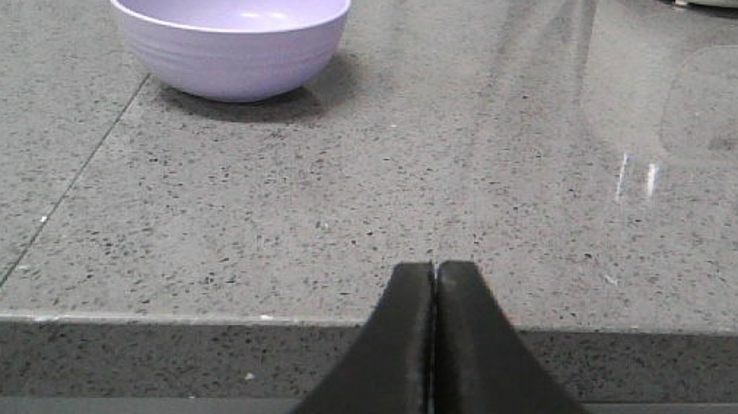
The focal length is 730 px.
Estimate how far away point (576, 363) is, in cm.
29.2
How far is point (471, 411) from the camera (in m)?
0.08
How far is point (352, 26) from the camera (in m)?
0.57
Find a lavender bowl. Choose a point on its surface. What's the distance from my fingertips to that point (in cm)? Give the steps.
Where the fingertips would meet: pixel (440, 317), depth: about 12.0 cm
Lavender bowl: pixel (226, 32), depth: about 36.7 cm
Ahead = object depth - fingertip depth = 36.7 - 12.0 = 24.7 cm
Right of the fingertips: about -10.7 cm
Down from the fingertips: about -8.2 cm
Total distance = sqrt(ahead^2 + right^2 + down^2) = sqrt(24.7^2 + (-10.7)^2 + (-8.2)^2) = 28.1 cm
